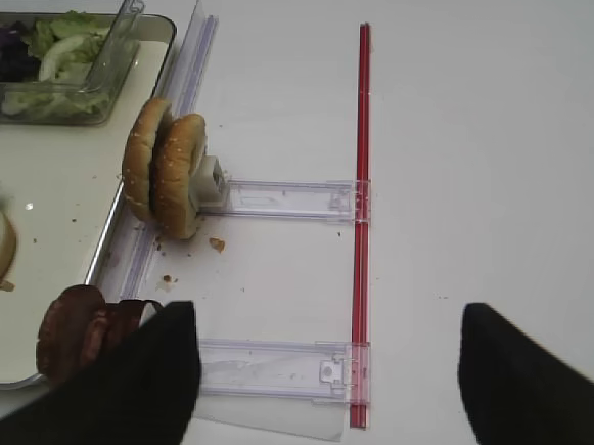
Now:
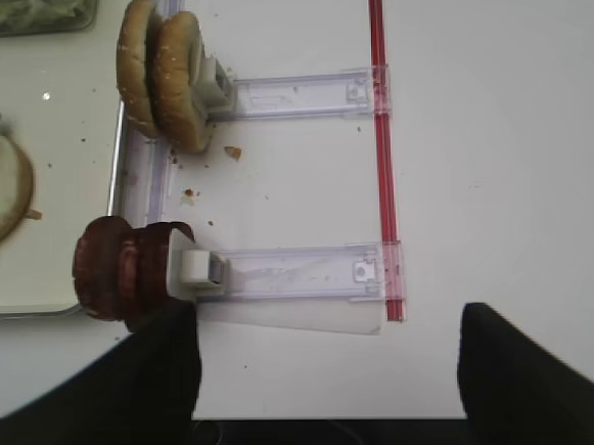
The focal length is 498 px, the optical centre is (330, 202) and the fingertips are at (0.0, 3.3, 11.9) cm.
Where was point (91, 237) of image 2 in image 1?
[66, 299]
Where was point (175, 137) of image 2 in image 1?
[165, 222]
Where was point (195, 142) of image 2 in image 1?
[184, 229]
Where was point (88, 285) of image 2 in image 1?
[51, 349]
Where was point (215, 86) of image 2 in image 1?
[211, 181]
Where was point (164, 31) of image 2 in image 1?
[174, 126]
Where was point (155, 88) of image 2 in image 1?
[157, 173]
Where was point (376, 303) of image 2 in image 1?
[340, 406]
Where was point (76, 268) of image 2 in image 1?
[43, 329]
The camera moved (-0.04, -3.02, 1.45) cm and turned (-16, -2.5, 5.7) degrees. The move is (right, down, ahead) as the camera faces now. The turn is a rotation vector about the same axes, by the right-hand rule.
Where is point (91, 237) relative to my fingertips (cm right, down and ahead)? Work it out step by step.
Same point in image 1: (66, 299)
Lens distortion: small
Without the rotation = (66, 299) rotated by (16, 2.5, -5.7) degrees = (102, 182)
Disparity in y = 182 - 237 = -55 px
Pixels from centre = 182 - 202 = -20 px
Depth = (focal length * move down - pixels from centre * move ahead) / disparity = (498 * (-3.02) - (-20) * 1.45) / (-55) = (-1503.96 - (-29)) / (-55) = -1474.96 / (-55) = 26.8 cm
Right of the camera = (x - centre x) * depth / focal length = (91 - 330) * 26.8 / 498 = -12.9 cm
Down from the camera = (y - centre y) * depth / focal length = (237 - 202) * 26.8 / 498 = 1.9 cm
Offset = (right, down, depth) - fingertips = (-12.9, 1.9, 26.8) - (0.0, 3.3, 11.9) = (-12.9, -1.4, 14.9) cm
Would closing now pinch that exact spot? no
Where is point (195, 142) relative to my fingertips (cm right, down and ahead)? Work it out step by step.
Same point in image 1: (184, 229)
Lens distortion: small
Without the rotation = (184, 229) rotated by (16, 2.5, -5.7) degrees = (201, 102)
Disparity in y = 102 - 142 = -40 px
Pixels from centre = 102 - 202 = -100 px
Depth = (focal length * move down - pixels from centre * move ahead) / disparity = (498 * (-3.02) - (-100) * 1.45) / (-40) = (-1503.96 - (-145)) / (-40) = -1358.96 / (-40) = 34.0 cm
Right of the camera = (x - centre x) * depth / focal length = (195 - 330) * 34.0 / 498 = -9.2 cm
Down from the camera = (y - centre y) * depth / focal length = (142 - 202) * 34.0 / 498 = -4.1 cm
Offset = (right, down, depth) - fingertips = (-9.2, -4.1, 34.0) - (0.0, 3.3, 11.9) = (-9.2, -7.4, 22.1) cm
Would closing now pinch that exact spot? no
